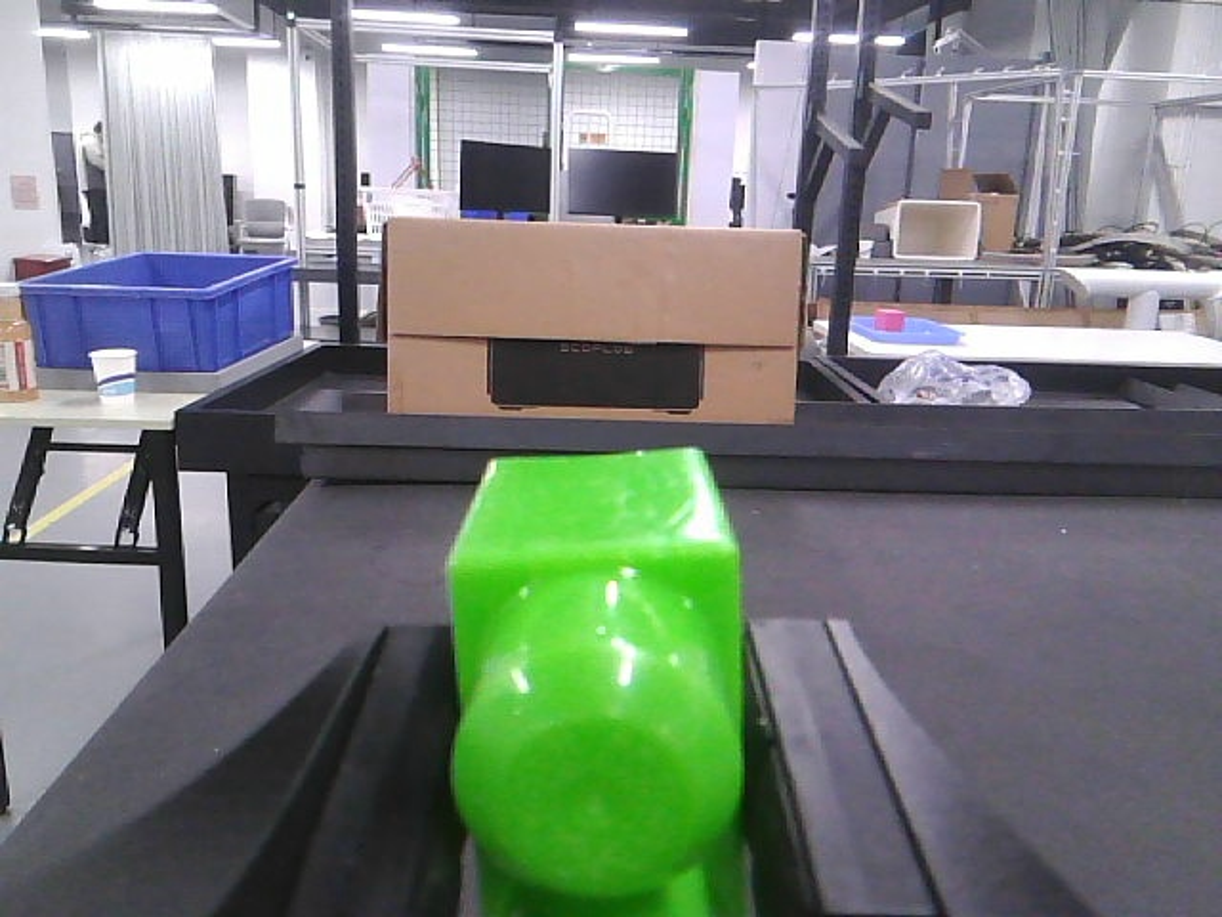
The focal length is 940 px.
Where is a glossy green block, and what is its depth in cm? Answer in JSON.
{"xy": [598, 707], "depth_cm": 8.1}
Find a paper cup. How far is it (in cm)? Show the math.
Location: (117, 371)
Edges: (113, 348), (113, 396)
Apparent size = 396 − 348 = 48 px
Actual size ≈ 7.3 cm
Depth = focal length × actual size ÷ apparent size = 940 × 7.3 ÷ 48 = 143.0 cm
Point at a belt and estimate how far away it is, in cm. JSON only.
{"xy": [1032, 633], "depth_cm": 73.0}
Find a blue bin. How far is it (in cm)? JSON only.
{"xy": [153, 308], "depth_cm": 151.1}
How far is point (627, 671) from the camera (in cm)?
8.3
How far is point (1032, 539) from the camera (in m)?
0.922
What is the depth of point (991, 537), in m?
0.925
